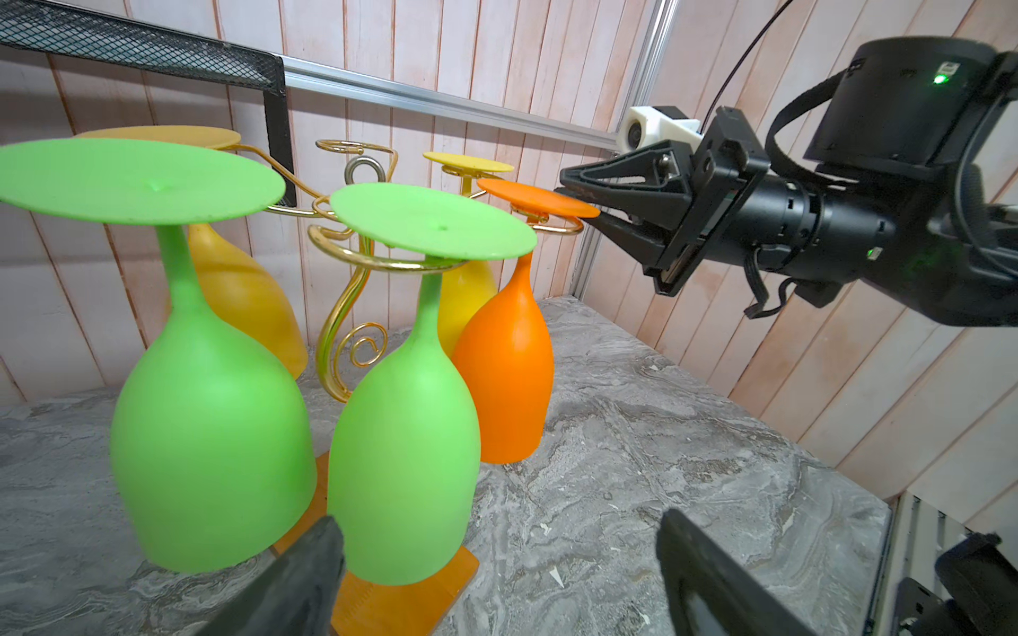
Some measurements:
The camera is 38 cm above the tabletop.
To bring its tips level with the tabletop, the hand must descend 29 cm.
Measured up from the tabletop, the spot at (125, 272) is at 13 cm.
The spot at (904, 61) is 44 cm above the tabletop.
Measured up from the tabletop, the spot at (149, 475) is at 24 cm.
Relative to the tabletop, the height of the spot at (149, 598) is 0 cm.
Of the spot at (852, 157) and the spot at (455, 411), the spot at (455, 411) is lower.
